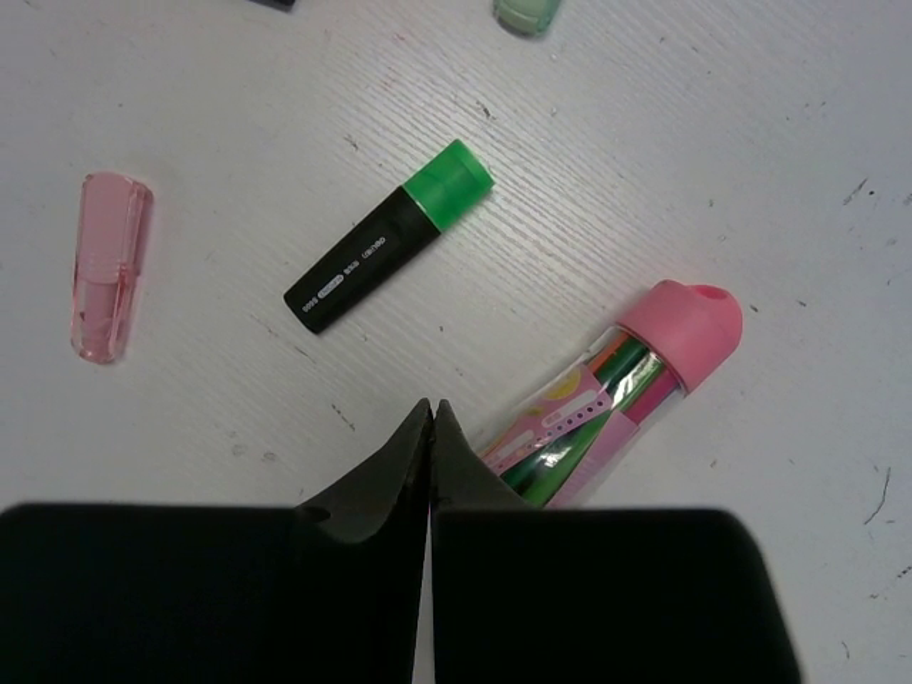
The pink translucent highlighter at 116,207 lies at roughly 246 mm from the camera.
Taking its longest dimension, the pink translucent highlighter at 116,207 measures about 85 mm.
